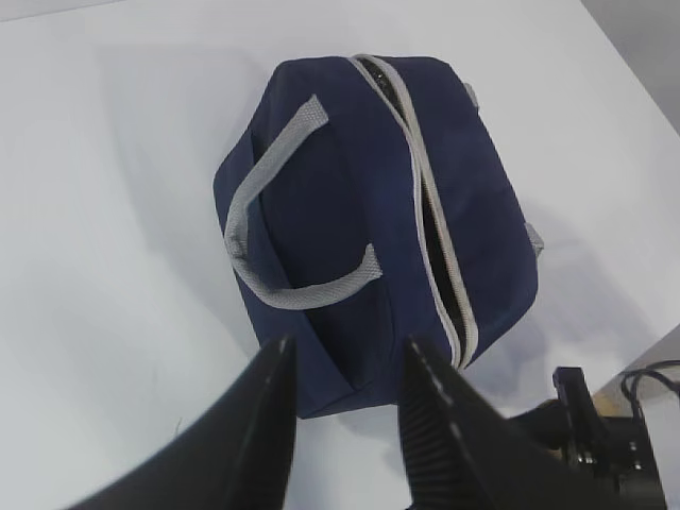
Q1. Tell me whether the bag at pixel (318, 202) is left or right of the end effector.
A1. Left

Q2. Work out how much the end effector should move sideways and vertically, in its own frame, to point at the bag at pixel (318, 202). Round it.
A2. Left by 0.02 m and down by 0.03 m

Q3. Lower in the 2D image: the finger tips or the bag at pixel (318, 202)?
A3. The finger tips

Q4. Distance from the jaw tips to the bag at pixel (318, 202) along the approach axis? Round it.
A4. 0.22 m

